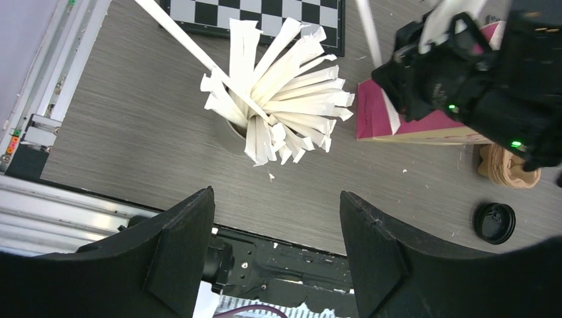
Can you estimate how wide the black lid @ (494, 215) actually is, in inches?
About 3.7 inches, judging by the image.
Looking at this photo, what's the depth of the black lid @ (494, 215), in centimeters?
It's 62.6 centimeters away.
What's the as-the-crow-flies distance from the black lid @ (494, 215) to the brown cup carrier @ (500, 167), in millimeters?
Somewhere around 125 millimeters.
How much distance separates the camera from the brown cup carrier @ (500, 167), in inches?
I'd say 22.4 inches.
